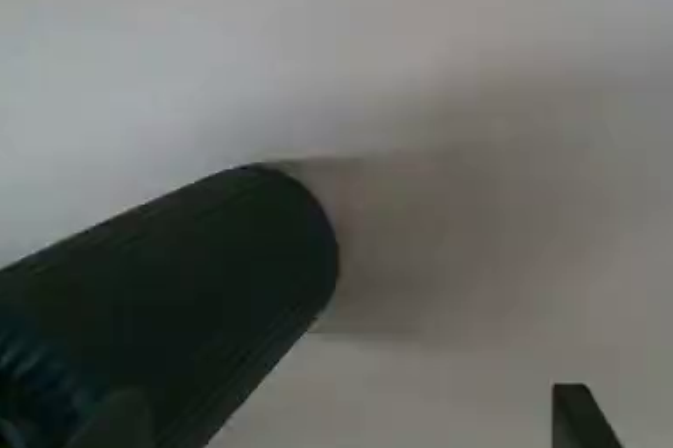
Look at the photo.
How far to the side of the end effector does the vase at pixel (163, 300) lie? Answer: left by 72 millimetres
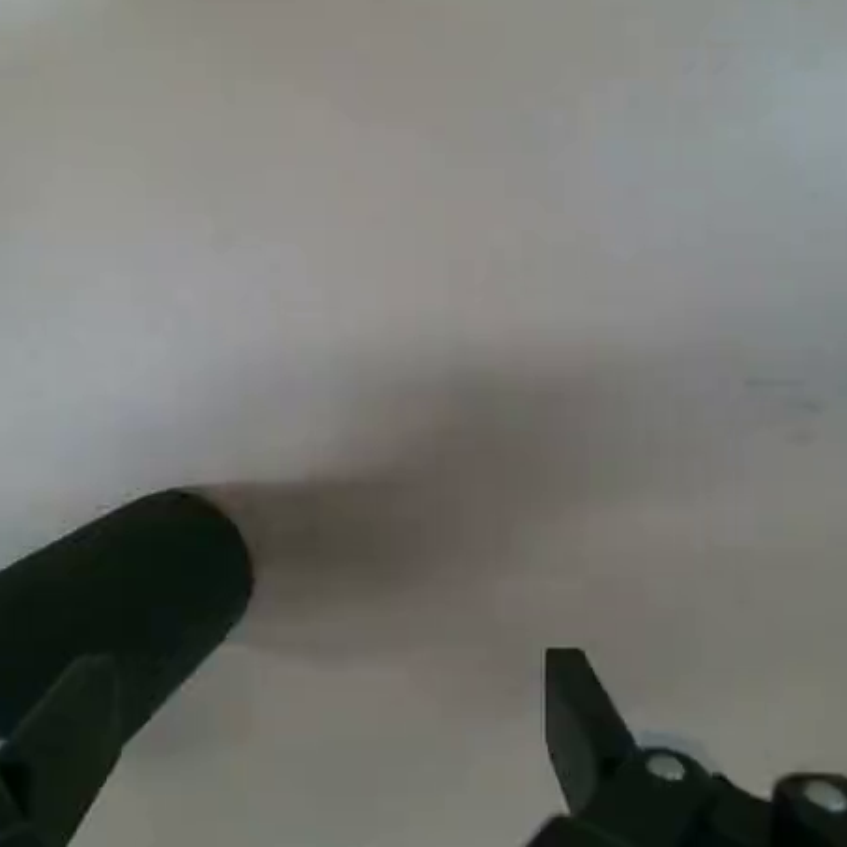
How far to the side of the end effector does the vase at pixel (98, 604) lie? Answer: left by 111 millimetres
